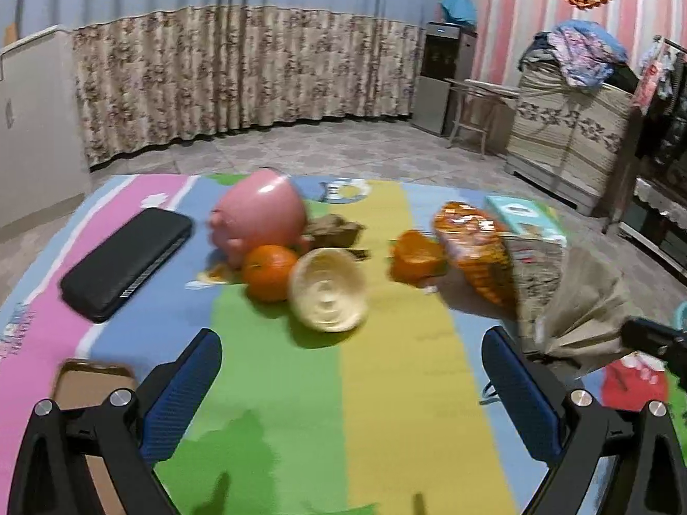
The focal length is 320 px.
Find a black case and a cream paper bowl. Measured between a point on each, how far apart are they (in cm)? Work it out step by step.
Black case: pixel (101, 283), depth ≈ 21.5 cm
Cream paper bowl: pixel (328, 299), depth ≈ 23.6 cm
Difference across the image ≈ 20.1 cm
Depth difference = 23.6 - 21.5 = 2.1 cm
Total distance = sqrt(difference across the image^2 + depth difference^2) = sqrt(20.1^2 + 2.1^2) = 20.2 cm
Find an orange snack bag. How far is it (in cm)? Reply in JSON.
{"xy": [469, 236], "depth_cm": 26.7}
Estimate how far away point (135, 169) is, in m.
1.587
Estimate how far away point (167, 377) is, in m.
0.073
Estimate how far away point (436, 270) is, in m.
0.282
